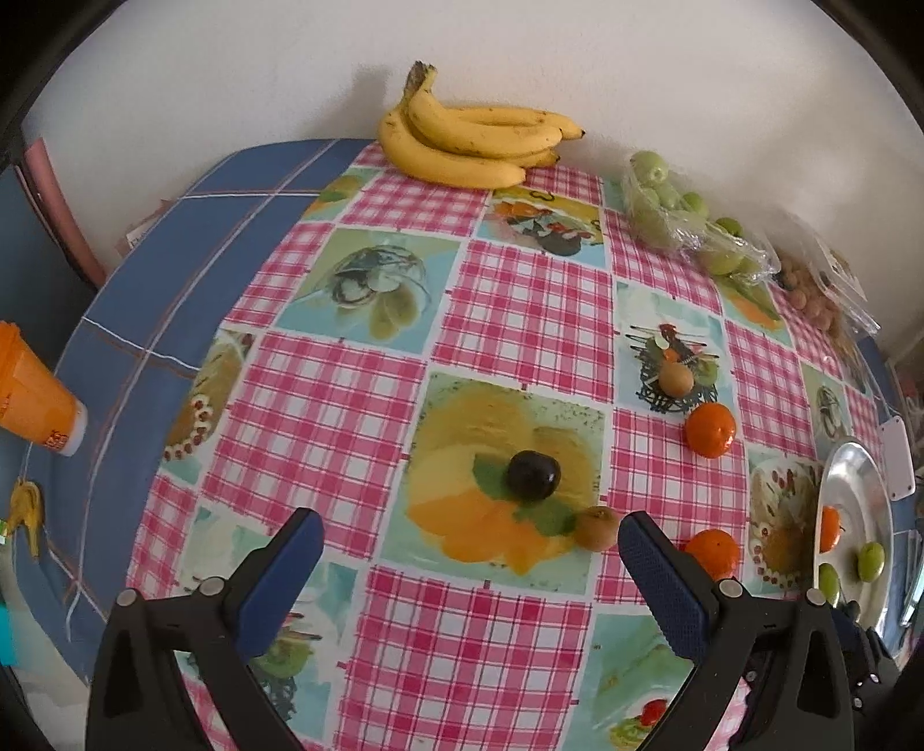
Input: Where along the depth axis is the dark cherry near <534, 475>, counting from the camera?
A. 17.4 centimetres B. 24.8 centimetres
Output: A. 17.4 centimetres
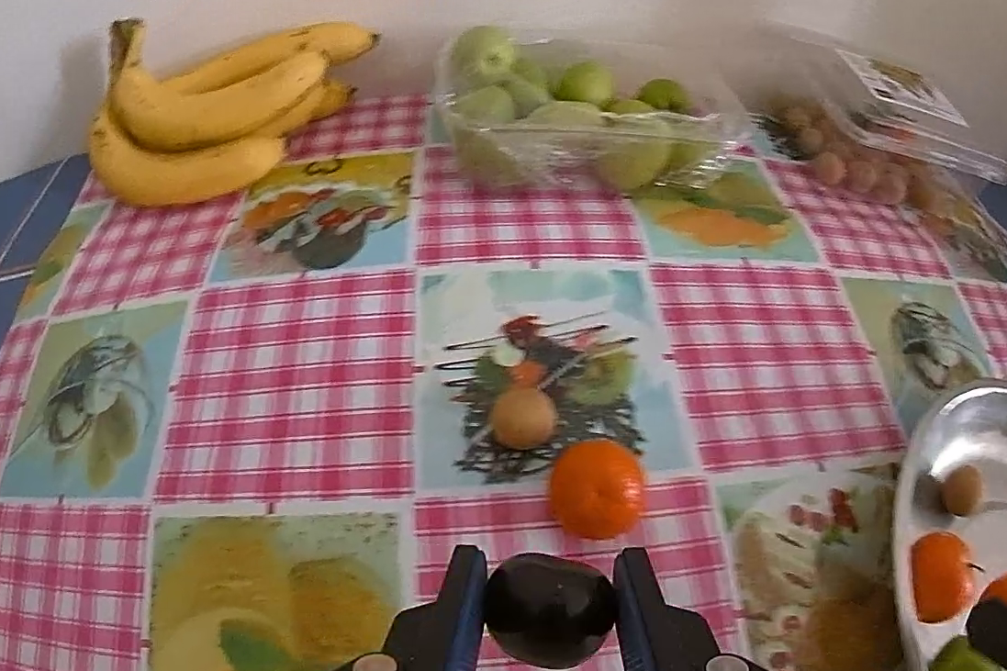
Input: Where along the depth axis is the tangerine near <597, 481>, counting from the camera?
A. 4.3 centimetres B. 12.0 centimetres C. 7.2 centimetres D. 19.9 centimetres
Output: D. 19.9 centimetres
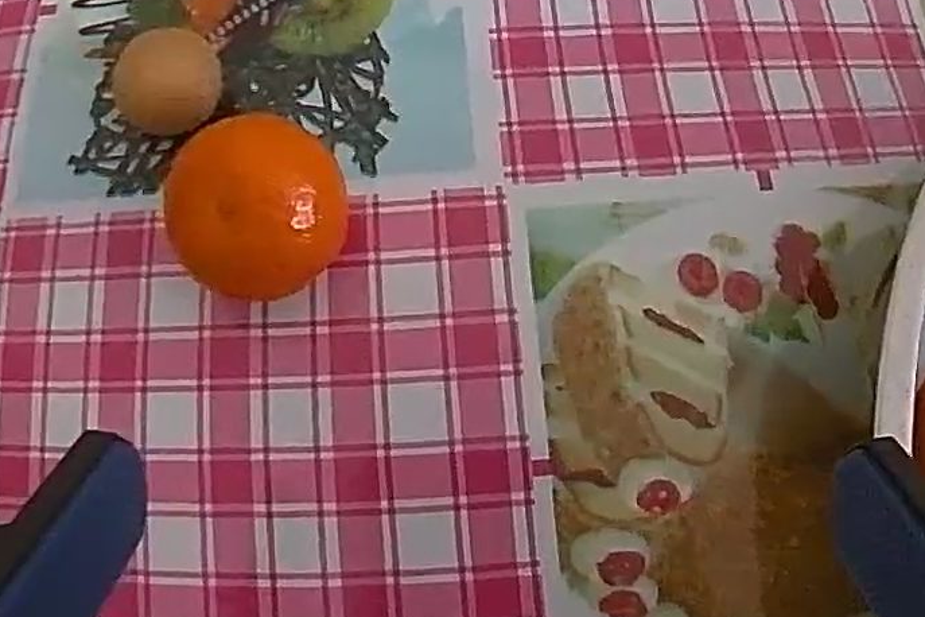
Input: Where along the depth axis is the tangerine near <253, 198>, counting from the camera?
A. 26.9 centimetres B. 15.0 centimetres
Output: B. 15.0 centimetres
